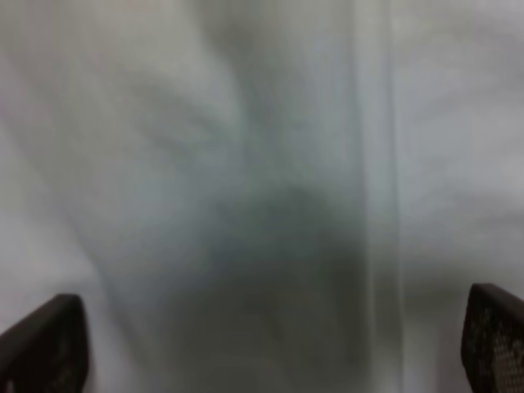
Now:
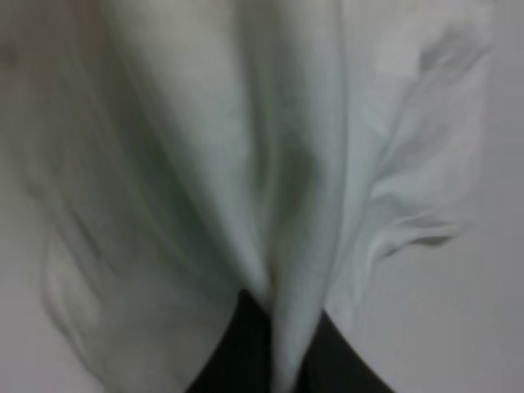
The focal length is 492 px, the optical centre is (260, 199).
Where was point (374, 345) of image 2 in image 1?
out of view
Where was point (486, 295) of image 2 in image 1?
out of view
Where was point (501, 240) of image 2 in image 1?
out of view
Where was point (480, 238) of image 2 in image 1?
out of view
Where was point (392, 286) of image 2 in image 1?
out of view
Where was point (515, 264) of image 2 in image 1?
out of view
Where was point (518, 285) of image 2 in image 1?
out of view
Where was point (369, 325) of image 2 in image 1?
out of view
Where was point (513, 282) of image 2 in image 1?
out of view
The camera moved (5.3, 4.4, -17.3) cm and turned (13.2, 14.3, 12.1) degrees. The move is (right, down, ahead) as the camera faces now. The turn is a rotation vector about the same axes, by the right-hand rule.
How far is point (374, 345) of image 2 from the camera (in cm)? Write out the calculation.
In image 1: out of view, so can't triangulate
Estimated depth ≈ 35.4 cm
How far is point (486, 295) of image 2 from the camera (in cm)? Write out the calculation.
In image 1: out of view, so can't triangulate
Estimated depth ≈ 38.9 cm
